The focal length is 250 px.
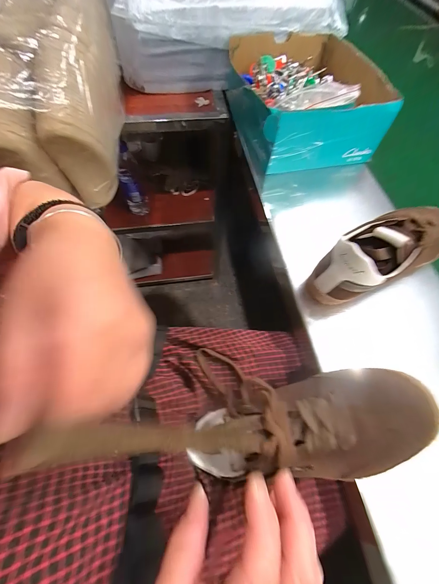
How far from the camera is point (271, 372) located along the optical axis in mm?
352

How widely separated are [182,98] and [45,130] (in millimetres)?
385

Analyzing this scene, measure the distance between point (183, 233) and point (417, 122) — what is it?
4.376ft

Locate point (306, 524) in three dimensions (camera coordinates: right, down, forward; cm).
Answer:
(5.1, 13.5, 14.5)

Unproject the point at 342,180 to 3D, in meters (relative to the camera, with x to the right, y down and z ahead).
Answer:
(0.262, -0.239, 0.532)

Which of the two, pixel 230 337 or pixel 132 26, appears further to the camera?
pixel 132 26

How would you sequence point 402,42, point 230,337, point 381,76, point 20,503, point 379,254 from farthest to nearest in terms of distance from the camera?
point 402,42
point 381,76
point 230,337
point 379,254
point 20,503

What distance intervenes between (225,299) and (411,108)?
1.348m

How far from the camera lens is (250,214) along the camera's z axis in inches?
39.71

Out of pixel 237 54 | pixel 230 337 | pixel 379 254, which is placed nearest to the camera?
pixel 379 254

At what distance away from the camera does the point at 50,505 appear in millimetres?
151

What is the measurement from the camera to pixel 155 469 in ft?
0.755

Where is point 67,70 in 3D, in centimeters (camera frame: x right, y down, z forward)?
(-22.1, -32.3, 36.2)

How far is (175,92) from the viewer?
1.969 feet

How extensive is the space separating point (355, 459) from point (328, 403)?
0.172 ft

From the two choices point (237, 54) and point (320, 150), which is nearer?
point (320, 150)

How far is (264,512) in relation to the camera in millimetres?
137

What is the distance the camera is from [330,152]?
18.26 inches

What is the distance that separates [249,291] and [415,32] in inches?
49.11

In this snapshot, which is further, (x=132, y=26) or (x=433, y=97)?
(x=433, y=97)

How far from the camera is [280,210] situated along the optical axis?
1.892 feet

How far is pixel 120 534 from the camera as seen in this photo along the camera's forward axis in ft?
0.588

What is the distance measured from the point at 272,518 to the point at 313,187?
1.825ft
